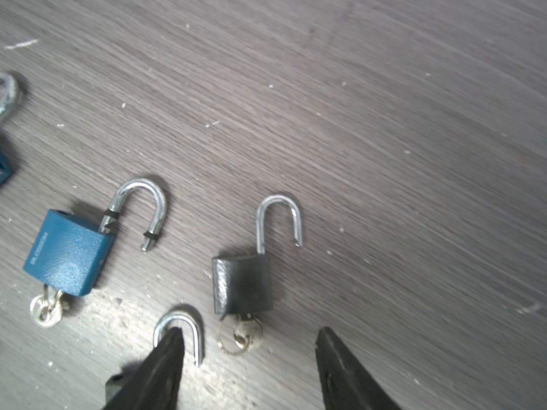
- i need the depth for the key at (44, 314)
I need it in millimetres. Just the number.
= 117
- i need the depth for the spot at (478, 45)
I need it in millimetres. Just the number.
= 154
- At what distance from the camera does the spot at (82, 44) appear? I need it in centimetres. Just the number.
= 14.2
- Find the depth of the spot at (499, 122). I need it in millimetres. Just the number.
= 150
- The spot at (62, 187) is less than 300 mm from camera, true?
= yes
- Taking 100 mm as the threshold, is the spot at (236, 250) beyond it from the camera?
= yes
